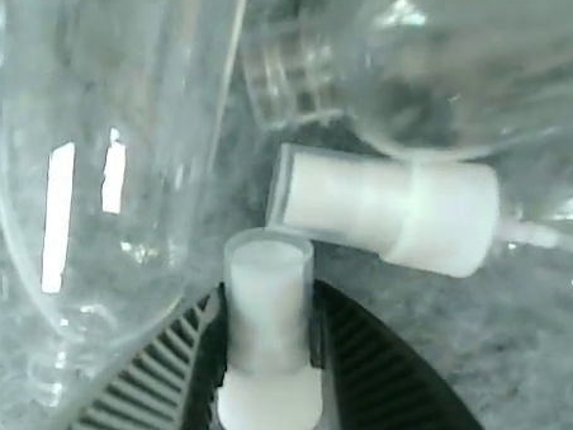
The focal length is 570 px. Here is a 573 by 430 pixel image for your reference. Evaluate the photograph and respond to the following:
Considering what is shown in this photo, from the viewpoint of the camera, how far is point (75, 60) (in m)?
0.124

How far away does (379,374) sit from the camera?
10.1 cm

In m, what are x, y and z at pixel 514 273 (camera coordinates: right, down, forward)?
(0.054, 0.014, 0.134)

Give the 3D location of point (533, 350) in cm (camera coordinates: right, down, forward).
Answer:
(6.2, 3.4, 14.2)

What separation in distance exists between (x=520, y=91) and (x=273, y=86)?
2.00 inches

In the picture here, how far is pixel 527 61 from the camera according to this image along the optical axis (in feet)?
0.380

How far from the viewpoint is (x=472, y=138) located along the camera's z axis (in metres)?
0.123

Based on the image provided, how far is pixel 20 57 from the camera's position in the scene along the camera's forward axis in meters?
0.125

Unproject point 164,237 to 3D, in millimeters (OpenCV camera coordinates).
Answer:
(-29, 5, 137)

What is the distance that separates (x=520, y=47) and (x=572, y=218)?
0.134 feet

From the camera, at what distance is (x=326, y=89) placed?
121mm

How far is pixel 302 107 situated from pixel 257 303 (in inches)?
1.69

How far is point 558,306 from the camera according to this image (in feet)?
0.449

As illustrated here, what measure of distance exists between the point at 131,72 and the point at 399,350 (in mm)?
79

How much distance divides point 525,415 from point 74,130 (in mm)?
134

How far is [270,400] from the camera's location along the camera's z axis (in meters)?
0.131

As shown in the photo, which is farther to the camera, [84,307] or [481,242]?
[84,307]

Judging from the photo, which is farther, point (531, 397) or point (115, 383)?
point (531, 397)

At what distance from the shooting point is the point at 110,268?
142mm

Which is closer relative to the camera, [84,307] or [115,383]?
[115,383]
